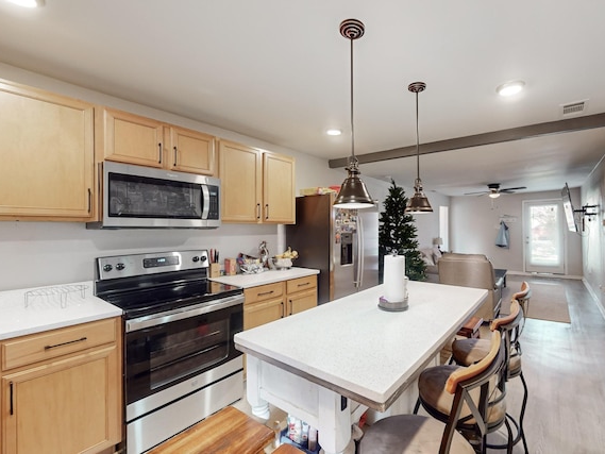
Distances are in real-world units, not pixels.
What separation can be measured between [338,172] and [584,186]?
20.7ft

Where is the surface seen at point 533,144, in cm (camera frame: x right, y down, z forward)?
(274, -99, 359)

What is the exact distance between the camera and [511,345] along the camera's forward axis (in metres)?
1.80

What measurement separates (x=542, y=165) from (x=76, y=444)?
633cm

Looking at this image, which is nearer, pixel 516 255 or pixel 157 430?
pixel 157 430

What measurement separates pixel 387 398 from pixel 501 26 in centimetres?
186

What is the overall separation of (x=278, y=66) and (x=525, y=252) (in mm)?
9389

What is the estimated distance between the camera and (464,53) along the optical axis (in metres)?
1.82

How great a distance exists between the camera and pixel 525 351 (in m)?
3.35

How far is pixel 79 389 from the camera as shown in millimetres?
1729

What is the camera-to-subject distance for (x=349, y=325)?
1550mm

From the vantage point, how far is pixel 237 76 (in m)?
2.14

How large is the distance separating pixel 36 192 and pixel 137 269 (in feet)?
2.86

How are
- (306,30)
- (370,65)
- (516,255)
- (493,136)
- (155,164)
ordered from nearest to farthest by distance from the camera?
(306,30) < (370,65) < (155,164) < (493,136) < (516,255)

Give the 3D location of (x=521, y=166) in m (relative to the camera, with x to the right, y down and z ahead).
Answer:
(3.54, -0.98, 4.88)

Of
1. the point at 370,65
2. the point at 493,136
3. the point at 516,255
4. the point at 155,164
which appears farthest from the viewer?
the point at 516,255

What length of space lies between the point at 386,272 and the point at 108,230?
2111 millimetres

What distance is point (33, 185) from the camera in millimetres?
1855

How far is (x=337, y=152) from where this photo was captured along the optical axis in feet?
13.8

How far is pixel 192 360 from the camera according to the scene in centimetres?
219

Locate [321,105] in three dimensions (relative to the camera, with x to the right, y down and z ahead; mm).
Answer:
(166, -1037, 2620)

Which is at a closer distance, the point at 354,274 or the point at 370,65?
the point at 370,65
